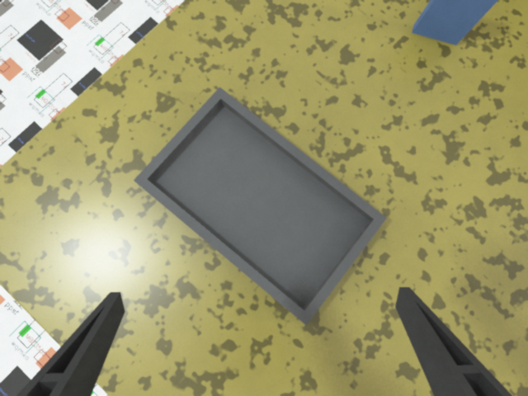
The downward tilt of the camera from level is 79 degrees.
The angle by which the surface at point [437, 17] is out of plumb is 0 degrees.
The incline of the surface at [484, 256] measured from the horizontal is 0 degrees.
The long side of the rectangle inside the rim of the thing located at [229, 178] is 13.2 cm.
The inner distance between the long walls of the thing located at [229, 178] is 7.4 cm.
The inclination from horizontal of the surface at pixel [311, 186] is 0 degrees.
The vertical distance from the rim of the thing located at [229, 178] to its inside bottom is 0.8 cm.
